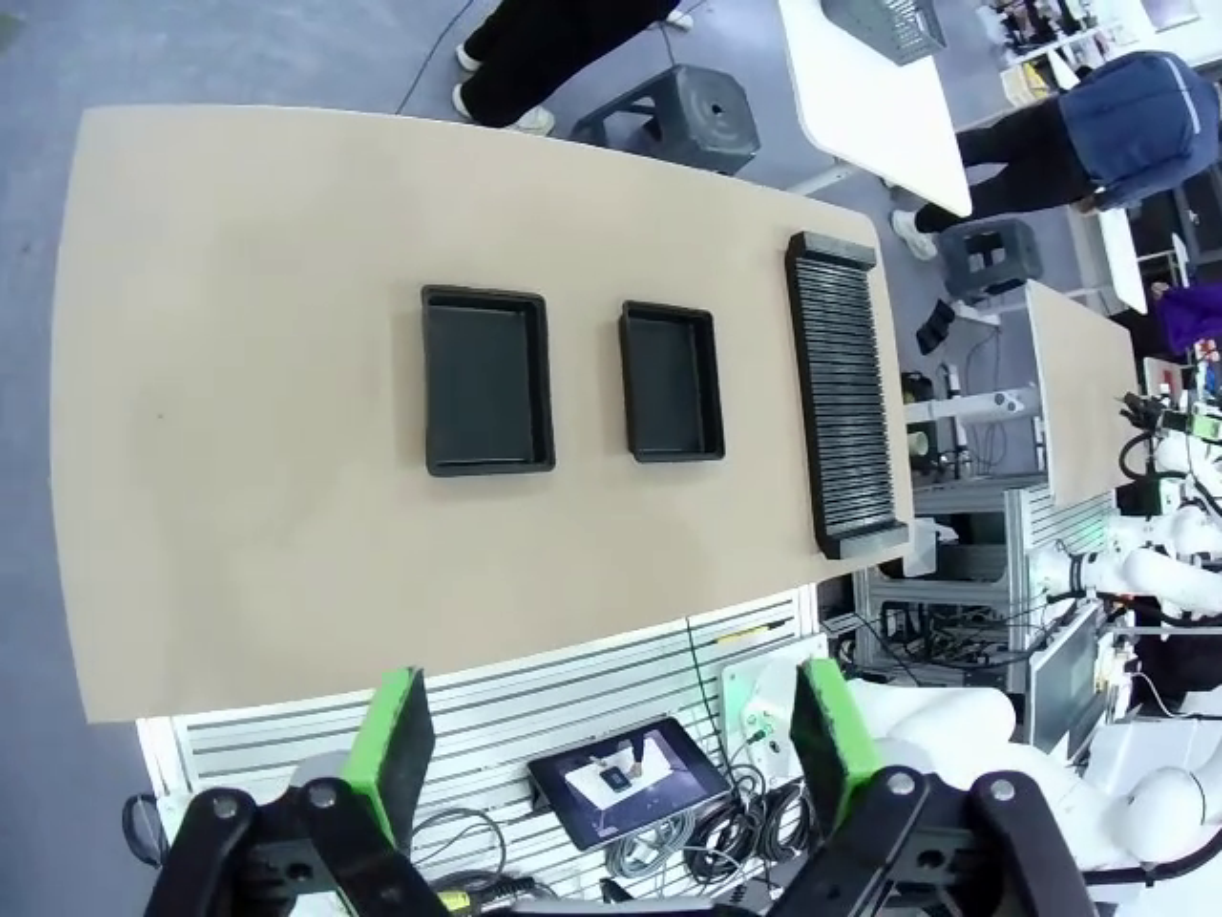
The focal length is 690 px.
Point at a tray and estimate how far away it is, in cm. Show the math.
Pixel: (485, 335)
Opposite edges: (426, 382), (548, 379)
Apparent size = sqrt((548 - 426)**2 + (382 - 379)**2) = 122 px
Actual size ~ 12.9 cm
Depth = focal length * actual size / apparent size = 690 * 12.9 / 122 = 73.0 cm
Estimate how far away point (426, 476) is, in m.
0.671
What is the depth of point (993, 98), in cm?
383.2
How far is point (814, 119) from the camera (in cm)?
106.8
